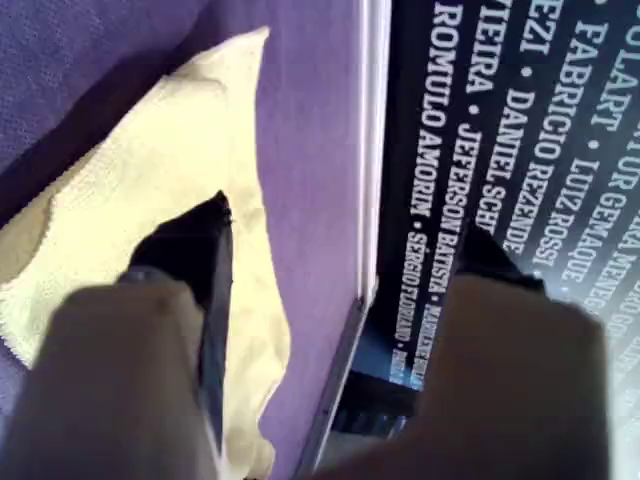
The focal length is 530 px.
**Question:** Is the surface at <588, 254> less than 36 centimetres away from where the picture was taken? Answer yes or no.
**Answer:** no

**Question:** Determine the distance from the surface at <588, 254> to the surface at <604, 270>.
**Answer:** 3.8 centimetres

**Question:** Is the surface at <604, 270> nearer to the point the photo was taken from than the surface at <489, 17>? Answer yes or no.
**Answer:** no

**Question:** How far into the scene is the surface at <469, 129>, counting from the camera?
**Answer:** 61.5 centimetres

